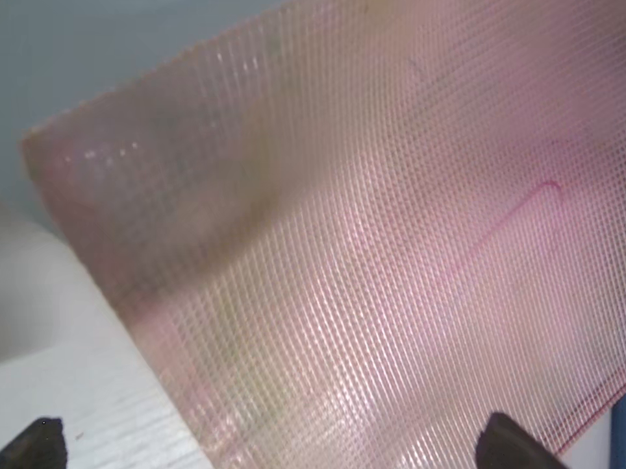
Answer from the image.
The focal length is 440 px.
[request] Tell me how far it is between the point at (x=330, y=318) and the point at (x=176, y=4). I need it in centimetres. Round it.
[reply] 10 centimeters
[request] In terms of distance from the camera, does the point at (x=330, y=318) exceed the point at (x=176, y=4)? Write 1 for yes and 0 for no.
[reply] 1
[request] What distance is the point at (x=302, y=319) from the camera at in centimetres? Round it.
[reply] 14 centimeters
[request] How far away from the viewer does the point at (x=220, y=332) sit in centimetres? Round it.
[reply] 13 centimeters
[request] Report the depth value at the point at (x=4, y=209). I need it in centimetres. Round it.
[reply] 10 centimeters
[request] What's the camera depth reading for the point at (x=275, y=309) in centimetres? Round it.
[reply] 14 centimeters
